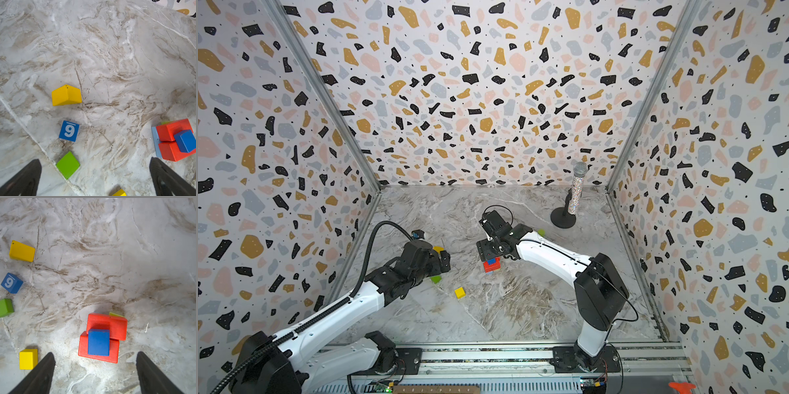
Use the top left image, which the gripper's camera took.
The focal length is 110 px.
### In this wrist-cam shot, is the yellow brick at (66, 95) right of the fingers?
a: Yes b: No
b

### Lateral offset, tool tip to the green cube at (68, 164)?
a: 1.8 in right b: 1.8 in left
b

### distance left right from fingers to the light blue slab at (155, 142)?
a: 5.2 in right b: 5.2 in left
a

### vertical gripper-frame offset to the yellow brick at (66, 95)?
0.4 in up

